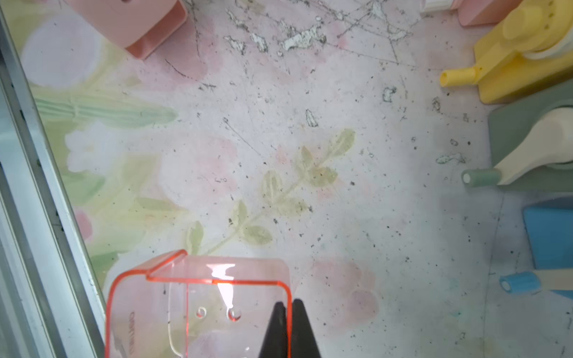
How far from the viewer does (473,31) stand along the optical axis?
0.631ft

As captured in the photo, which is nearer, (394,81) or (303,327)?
(303,327)

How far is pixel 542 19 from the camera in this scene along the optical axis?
0.397 feet

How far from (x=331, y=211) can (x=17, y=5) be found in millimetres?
308

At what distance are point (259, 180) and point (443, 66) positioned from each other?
6.62 inches

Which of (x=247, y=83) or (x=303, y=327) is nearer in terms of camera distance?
(x=303, y=327)

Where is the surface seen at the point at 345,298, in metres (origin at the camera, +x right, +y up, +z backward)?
(0.045, -0.085, -0.184)

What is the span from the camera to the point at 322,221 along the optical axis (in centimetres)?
18.7

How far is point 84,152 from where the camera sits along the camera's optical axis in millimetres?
193

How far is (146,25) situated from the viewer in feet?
0.517

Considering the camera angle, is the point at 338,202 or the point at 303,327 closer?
the point at 303,327

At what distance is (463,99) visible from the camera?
190mm

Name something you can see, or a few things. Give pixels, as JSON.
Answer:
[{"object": "tray", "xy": [197, 321]}]

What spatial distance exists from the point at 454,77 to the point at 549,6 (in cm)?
5.3

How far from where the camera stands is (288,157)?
0.190 m

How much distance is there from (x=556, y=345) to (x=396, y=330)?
11.7 cm

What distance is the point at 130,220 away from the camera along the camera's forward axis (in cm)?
19.0

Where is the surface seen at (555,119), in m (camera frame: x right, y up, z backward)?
(0.139, 0.029, -0.125)
